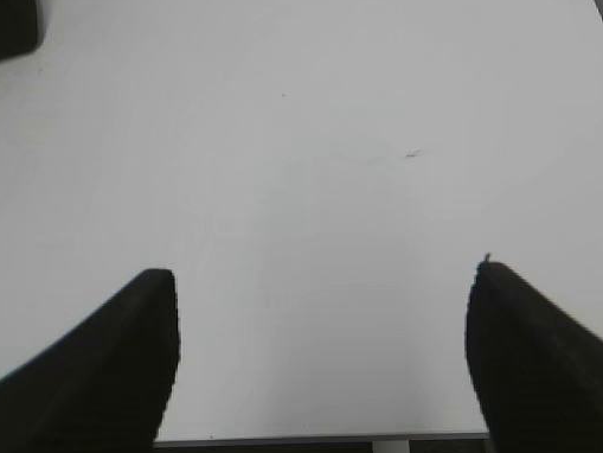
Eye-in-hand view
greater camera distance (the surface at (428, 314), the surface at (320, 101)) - the surface at (320, 101)
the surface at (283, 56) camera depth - 0.43 m
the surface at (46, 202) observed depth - 0.37 m
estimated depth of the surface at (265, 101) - 0.41 m
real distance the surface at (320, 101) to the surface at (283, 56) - 0.05 m
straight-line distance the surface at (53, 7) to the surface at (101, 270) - 0.23 m
